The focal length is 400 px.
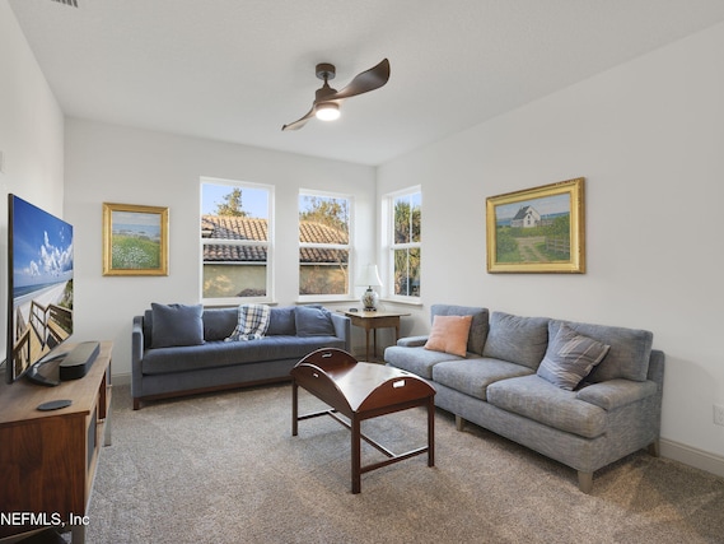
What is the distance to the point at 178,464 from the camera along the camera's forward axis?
2441 millimetres

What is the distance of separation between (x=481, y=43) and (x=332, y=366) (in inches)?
97.9

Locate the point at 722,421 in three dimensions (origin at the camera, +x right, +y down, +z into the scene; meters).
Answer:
(2.14, 0.88, 2.39)

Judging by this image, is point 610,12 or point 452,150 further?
point 452,150

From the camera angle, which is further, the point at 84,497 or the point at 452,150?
the point at 452,150

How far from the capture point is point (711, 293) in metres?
2.42

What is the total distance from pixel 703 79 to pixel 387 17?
6.47 feet

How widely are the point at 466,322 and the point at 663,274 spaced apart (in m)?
1.52

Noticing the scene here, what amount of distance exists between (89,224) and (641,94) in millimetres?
4856

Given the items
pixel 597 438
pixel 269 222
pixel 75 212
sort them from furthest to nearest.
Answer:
pixel 269 222 → pixel 75 212 → pixel 597 438

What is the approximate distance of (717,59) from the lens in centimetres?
240

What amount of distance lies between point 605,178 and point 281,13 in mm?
2478

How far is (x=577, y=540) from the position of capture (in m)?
1.78

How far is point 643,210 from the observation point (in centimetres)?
273

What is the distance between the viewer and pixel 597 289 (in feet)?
9.80

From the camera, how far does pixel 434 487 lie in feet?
7.22

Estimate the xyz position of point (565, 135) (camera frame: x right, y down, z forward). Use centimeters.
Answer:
(163, -109, 320)

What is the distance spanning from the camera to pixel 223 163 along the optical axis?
4593 millimetres

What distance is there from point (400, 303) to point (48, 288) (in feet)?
12.4

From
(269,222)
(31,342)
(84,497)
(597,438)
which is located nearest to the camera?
(84,497)

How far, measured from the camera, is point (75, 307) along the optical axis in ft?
12.7

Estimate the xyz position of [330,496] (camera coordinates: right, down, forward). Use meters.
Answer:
(-0.17, 1.19, 2.11)

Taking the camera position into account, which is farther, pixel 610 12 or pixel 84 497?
pixel 610 12
